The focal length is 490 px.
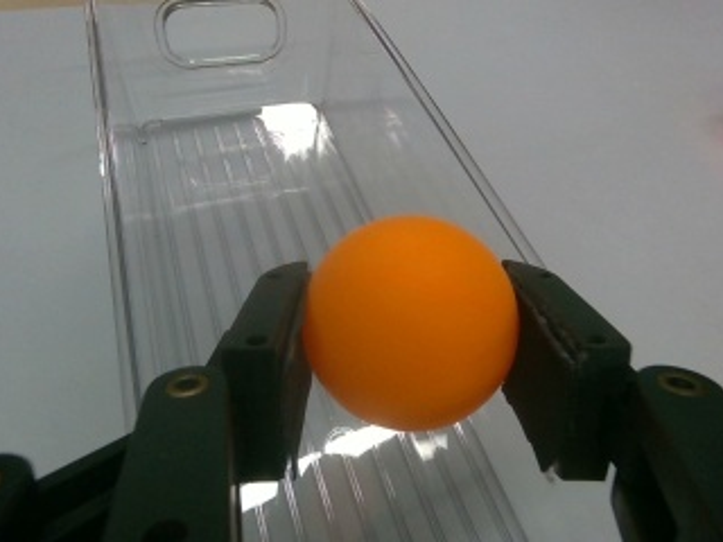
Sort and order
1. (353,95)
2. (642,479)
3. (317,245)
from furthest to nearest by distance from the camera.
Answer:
(353,95) > (317,245) > (642,479)

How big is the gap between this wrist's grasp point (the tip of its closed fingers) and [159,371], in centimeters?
10.3

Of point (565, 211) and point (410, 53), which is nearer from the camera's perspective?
point (565, 211)

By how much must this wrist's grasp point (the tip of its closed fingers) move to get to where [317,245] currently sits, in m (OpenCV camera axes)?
(-0.028, -0.018, 0.098)

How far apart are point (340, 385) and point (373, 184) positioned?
164 millimetres

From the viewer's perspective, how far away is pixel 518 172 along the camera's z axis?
0.827 feet

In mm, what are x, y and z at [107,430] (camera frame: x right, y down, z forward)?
(-83, 52, 158)

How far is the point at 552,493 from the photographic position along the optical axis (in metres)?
0.161

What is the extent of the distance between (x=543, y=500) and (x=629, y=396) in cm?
11.2

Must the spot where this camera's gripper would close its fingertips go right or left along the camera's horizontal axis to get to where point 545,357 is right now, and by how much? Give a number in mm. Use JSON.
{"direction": "right", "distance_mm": 19}

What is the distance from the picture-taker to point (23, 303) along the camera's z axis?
0.178 m

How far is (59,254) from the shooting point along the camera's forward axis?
0.629ft

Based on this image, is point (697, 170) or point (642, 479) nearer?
point (642, 479)

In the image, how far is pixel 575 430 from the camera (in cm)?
7.0

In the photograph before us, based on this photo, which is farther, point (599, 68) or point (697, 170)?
point (599, 68)

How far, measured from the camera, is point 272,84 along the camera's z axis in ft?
0.870

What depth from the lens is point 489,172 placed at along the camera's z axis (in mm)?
249

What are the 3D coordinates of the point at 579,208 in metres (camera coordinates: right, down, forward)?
(0.108, -0.031, 0.243)

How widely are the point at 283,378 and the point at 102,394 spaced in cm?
12.2

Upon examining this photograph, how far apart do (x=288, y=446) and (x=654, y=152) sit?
11.26 inches

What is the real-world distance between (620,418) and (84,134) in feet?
0.813

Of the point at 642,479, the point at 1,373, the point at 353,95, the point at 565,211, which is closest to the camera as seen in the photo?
the point at 642,479

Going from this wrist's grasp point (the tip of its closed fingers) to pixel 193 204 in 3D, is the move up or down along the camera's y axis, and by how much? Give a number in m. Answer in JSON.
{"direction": "up", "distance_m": 0.036}

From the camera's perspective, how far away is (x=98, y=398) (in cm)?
16.3

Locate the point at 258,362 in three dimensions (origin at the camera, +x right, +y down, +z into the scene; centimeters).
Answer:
(-1.5, 1.3, 7.0)

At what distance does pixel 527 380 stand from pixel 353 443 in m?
0.097

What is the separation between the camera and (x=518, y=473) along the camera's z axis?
0.163 metres
